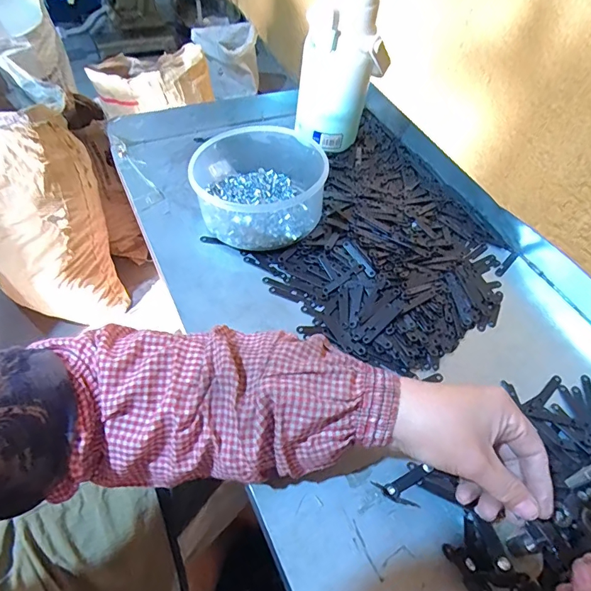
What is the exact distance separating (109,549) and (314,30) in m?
0.617

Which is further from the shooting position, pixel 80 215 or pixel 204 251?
pixel 80 215

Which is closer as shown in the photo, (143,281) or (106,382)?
(106,382)

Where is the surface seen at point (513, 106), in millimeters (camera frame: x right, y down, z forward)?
(647, -559, 1256)

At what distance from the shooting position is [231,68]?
6.598 ft

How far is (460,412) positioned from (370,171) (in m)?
0.394

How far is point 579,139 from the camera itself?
1.117 meters

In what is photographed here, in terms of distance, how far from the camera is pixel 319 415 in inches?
10.59

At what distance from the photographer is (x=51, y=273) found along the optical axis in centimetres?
117.9

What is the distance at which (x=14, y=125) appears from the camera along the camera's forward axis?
0.893 metres

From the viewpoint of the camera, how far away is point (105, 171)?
1.452m

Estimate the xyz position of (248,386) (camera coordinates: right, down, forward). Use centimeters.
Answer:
(-3.2, 6.2, 28.9)

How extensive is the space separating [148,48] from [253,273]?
2.438m

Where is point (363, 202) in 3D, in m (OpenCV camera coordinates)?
(0.083, -0.113, 0.518)

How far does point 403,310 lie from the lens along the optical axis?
0.423 meters

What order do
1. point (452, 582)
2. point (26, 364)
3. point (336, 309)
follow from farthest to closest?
1. point (336, 309)
2. point (452, 582)
3. point (26, 364)

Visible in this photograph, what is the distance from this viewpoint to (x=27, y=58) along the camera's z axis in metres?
1.155

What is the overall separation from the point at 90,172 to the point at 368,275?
96.4cm

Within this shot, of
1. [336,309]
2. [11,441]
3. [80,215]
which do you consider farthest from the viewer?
[80,215]

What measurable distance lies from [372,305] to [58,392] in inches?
11.11

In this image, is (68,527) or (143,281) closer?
(68,527)

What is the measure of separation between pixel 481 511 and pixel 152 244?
1.300ft

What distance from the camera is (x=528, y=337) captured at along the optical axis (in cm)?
44.2
